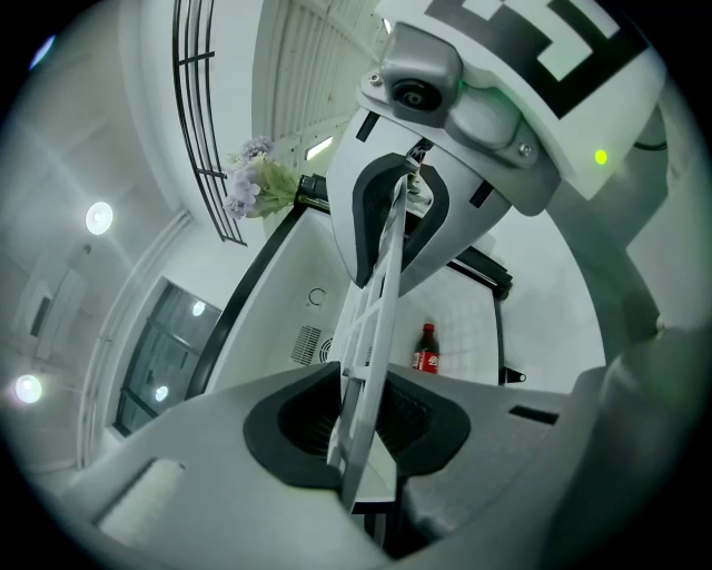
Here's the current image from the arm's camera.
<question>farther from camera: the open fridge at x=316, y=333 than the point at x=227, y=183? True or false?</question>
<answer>False.</answer>
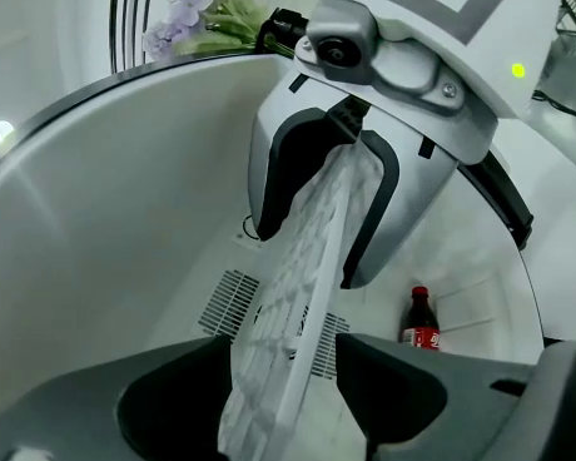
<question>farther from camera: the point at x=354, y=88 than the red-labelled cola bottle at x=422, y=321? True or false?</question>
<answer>False.</answer>
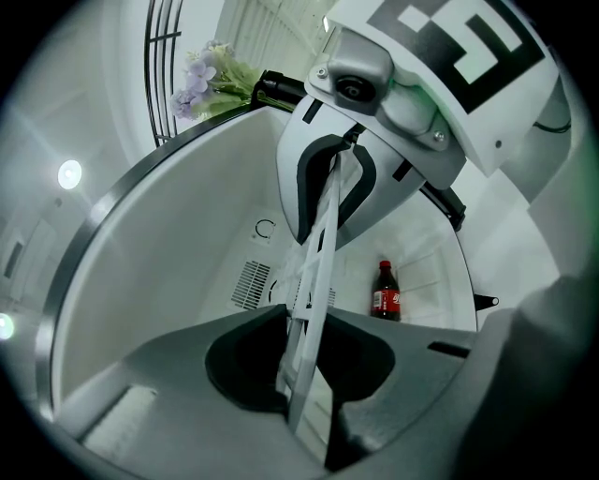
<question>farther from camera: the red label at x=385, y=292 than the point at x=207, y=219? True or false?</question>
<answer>True.</answer>
